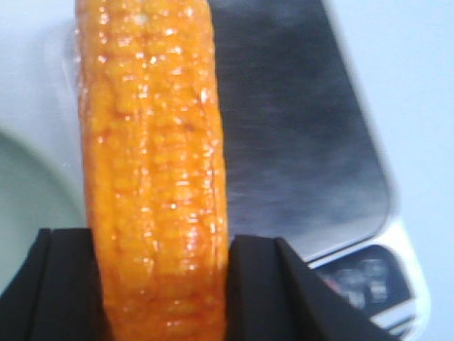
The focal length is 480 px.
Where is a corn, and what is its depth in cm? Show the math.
Location: (148, 107)
Opposite edges: (84, 185), (224, 174)
Span in the image = √((224 - 84)² + (185 - 174)²) = 140 px
Actual span ≈ 3.1 cm
Depth = focal length × actual span / span in the image = 480 × 3.1 / 140 = 10.6 cm
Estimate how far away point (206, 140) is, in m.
0.104
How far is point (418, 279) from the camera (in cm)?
27.2
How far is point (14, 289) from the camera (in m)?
0.089
